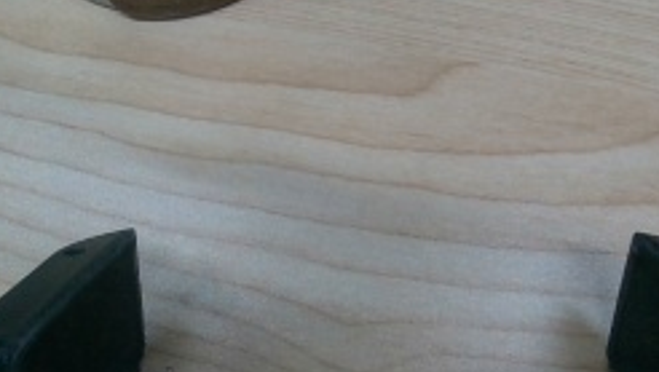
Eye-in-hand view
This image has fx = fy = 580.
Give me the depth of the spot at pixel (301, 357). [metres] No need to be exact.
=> Approximately 0.10 m.
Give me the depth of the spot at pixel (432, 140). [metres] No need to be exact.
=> Approximately 0.12 m.
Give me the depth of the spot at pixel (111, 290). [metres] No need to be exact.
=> Approximately 0.08 m.
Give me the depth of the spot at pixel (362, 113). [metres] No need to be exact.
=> Approximately 0.13 m.
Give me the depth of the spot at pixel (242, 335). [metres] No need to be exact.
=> Approximately 0.10 m.
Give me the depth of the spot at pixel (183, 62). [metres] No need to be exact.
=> Approximately 0.14 m.
